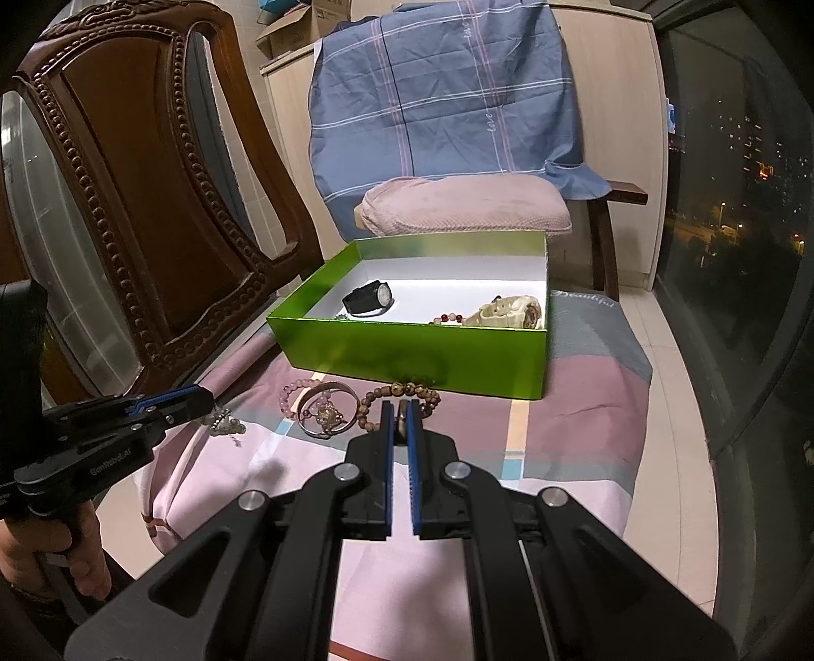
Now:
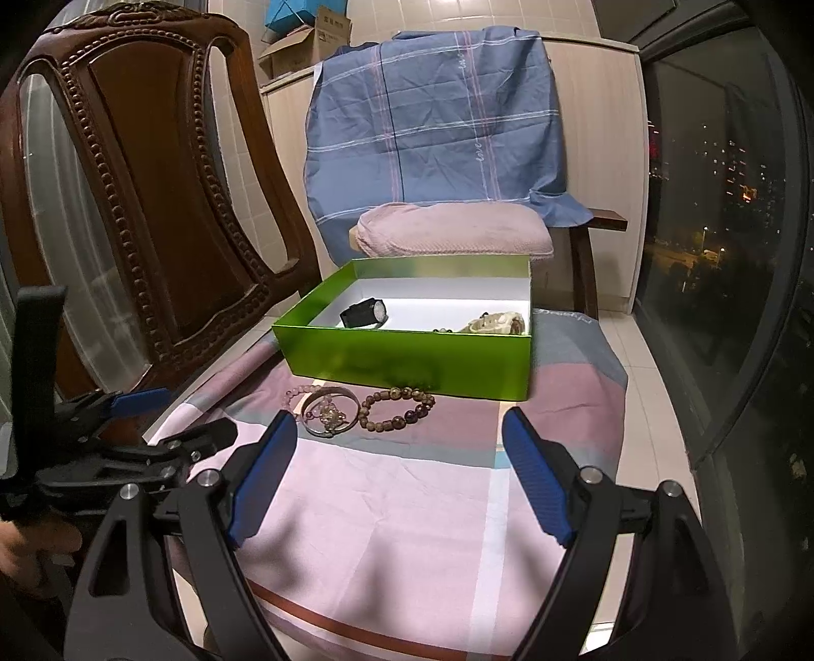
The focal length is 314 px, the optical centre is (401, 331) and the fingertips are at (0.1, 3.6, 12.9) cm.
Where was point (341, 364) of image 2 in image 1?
[341, 357]
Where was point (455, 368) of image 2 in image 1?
[463, 362]
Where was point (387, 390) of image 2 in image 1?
[389, 386]
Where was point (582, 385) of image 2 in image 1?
[603, 382]
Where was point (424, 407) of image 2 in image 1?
[427, 405]
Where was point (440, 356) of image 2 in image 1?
[447, 349]
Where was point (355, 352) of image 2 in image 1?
[356, 344]
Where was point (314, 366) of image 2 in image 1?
[313, 359]
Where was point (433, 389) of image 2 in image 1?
[439, 384]
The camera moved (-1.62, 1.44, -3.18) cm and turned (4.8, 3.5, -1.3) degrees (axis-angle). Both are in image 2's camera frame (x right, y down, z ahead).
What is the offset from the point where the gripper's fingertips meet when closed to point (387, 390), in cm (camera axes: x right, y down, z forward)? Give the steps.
In image 1: (389, 386)
Lens distortion: small
Without the rotation = (389, 386) rotated by (-4.8, -3.5, 1.3) degrees = (368, 413)
Shift in y = 413 - 390 = 23 px
Pixels from centre = 413 - 331 = 82 px
Depth = (focal length * move down - pixels from centre * move ahead) / shift = (314 * 1.44 - 82 * (-3.18)) / 23 = (452.16 - (-260.76)) / 23 = 712.92 / 23 = 31.0 cm
Right of the camera ~ -1.4 cm
Down from the camera ~ 6.0 cm
From the fingertips = (right, down, depth) - fingertips = (-1.4, 6.0, 31.0) - (0.1, 3.6, 12.9) = (-1.5, 2.4, 18.1) cm
Between the fingers? no
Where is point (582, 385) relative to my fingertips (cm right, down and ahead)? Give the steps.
In image 1: (603, 382)
Lens distortion: significant, but it mostly cancels in the depth
Without the rotation = (603, 382) rotated by (-4.8, -3.5, 1.3) degrees = (579, 411)
Shift in y = 411 - 385 = 26 px
Pixels from centre = 411 - 331 = 80 px
Depth = (focal length * move down - pixels from centre * move ahead) / shift = (314 * 1.44 - 80 * (-3.18)) / 26 = (452.16 - (-254.4)) / 26 = 706.56 / 26 = 27.2 cm
Right of the camera ~ 18.0 cm
Down from the camera ~ 5.4 cm
From the fingertips = (right, down, depth) - fingertips = (18.0, 5.4, 27.2) - (0.1, 3.6, 12.9) = (17.9, 1.8, 14.3) cm
Between the fingers? no
